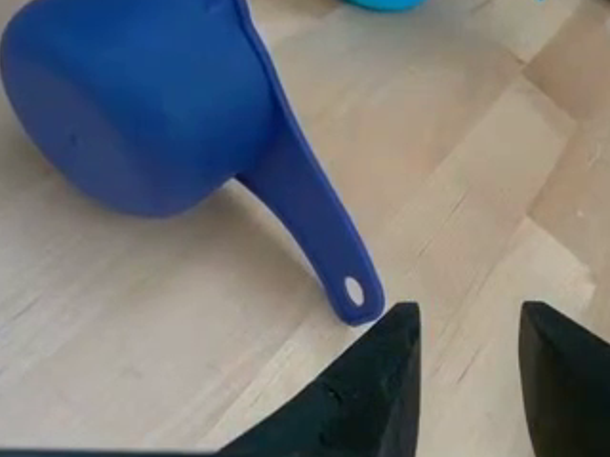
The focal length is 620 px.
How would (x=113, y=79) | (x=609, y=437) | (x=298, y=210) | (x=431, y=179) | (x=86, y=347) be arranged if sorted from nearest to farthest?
(x=609, y=437), (x=113, y=79), (x=86, y=347), (x=298, y=210), (x=431, y=179)

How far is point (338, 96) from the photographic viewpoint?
28.8cm

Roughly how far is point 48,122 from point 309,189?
0.253 ft

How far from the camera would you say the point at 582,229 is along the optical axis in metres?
0.301

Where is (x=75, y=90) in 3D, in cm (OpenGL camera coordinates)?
(-5.8, 3.6, -17.1)

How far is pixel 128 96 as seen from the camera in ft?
0.550

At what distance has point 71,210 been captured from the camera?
211mm

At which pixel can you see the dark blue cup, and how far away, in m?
(147, 98), 0.169 m

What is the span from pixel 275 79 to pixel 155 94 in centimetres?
3.6

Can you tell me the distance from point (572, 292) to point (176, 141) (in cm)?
19.4

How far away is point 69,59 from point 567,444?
5.87 inches

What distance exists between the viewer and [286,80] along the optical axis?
0.281 meters

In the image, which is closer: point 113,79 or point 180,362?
point 113,79

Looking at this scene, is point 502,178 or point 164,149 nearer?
point 164,149

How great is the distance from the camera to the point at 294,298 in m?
0.222

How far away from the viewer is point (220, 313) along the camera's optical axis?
209 millimetres

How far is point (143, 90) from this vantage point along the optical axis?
168 millimetres

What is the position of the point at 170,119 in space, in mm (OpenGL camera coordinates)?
(-35, 29, -172)
